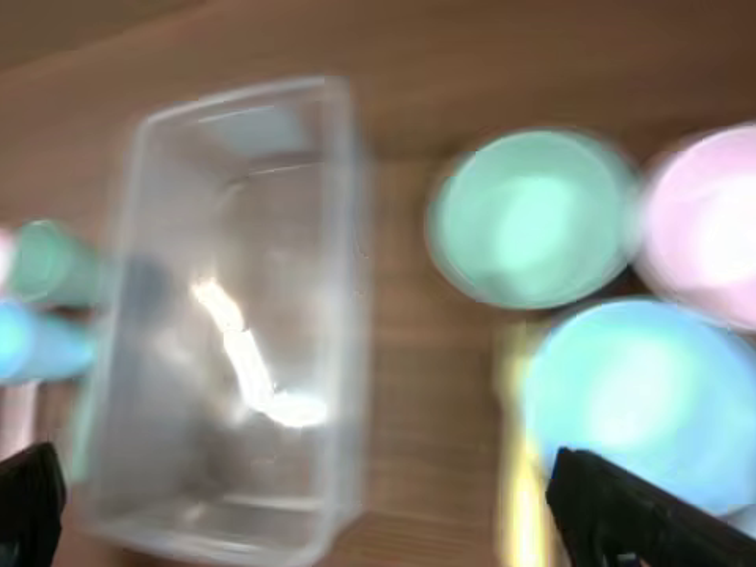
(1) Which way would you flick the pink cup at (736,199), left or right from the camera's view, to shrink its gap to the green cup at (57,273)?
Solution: left
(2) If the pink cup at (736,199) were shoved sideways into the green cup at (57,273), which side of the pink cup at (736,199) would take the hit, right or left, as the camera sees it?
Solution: left
